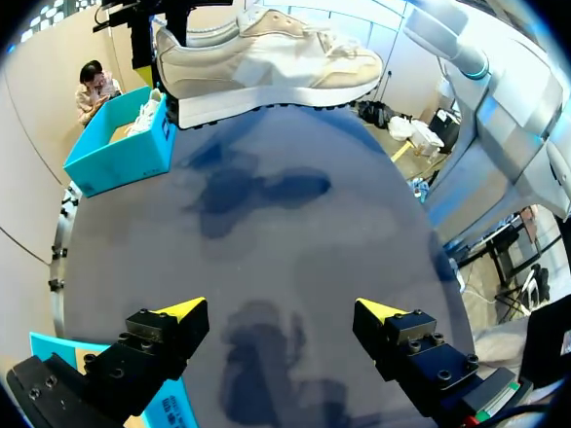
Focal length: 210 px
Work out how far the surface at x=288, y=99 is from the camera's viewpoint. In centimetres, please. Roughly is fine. ~20 centimetres
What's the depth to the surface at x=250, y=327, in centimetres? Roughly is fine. ~30 centimetres
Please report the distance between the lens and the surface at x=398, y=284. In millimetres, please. ~361 millimetres
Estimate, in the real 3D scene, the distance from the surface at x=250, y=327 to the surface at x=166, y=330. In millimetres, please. ~281 millimetres
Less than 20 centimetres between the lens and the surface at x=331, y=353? no
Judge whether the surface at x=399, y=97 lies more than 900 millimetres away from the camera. yes
